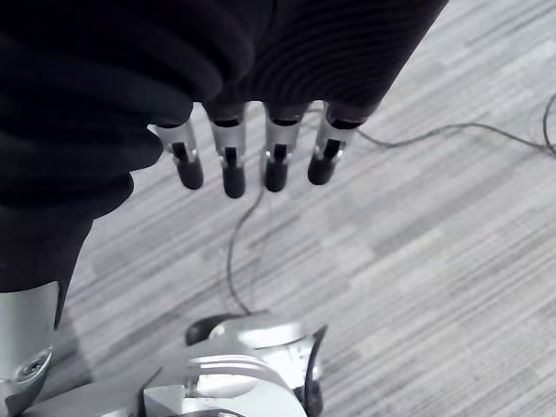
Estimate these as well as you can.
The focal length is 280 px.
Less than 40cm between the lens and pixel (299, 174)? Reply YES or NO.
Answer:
NO
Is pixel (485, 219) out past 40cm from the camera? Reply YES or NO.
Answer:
YES
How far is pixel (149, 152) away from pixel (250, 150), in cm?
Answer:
~58.3cm
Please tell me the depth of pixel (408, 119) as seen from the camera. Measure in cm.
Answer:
~64.4cm
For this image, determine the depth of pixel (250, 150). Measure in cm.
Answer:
~64.9cm
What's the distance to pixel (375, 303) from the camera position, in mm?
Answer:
~542mm
